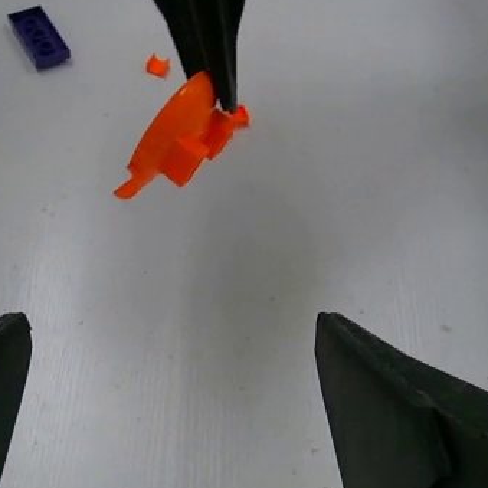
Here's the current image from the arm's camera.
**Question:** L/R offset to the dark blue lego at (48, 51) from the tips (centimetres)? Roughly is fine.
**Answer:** left by 11 centimetres

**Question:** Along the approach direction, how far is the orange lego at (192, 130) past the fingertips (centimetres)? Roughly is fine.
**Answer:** 8 centimetres

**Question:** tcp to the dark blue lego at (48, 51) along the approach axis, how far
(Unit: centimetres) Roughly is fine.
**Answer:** 36 centimetres

